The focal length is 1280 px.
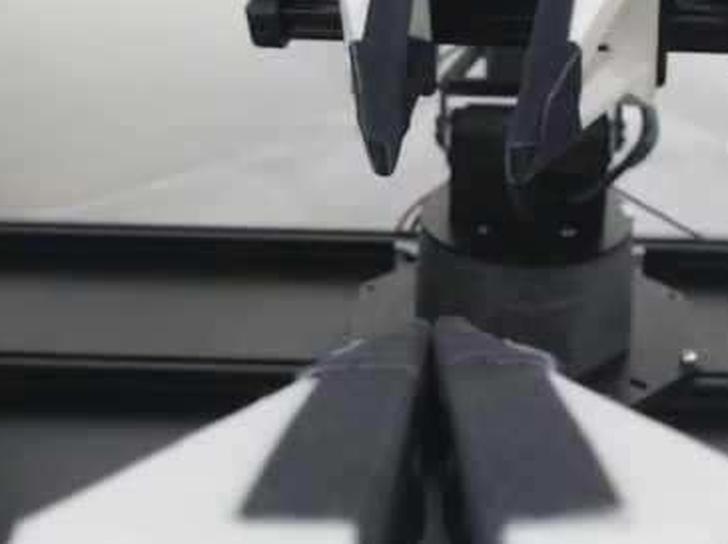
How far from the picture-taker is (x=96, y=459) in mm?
636

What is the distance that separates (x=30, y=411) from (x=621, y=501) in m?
0.629

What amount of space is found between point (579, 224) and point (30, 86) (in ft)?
1.217

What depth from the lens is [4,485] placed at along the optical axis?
2.032 ft

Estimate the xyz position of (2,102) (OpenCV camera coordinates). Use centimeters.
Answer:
(-22.2, -10.4, 80.2)

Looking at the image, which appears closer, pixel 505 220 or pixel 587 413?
pixel 587 413

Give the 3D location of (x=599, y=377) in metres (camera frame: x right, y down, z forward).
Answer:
(0.117, 0.053, 0.626)

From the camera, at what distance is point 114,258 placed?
2.543ft

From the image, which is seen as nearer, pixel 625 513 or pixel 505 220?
pixel 625 513

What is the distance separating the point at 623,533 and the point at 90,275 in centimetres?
71.5

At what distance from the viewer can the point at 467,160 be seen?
61.8 centimetres

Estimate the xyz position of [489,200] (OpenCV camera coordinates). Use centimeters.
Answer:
(6.2, -3.5, 62.4)

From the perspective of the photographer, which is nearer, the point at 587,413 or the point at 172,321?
the point at 587,413

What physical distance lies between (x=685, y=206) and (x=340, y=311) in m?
0.258

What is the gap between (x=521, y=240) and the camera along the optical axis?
2.049 feet

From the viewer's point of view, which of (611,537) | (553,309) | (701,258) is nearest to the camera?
(611,537)

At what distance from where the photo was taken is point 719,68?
0.822 metres

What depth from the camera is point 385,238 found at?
76.7 cm

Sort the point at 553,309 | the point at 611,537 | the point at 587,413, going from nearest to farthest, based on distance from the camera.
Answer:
1. the point at 611,537
2. the point at 587,413
3. the point at 553,309

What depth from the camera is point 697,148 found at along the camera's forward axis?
854 millimetres

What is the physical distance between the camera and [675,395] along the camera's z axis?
2.091 ft

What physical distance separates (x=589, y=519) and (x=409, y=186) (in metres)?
0.788
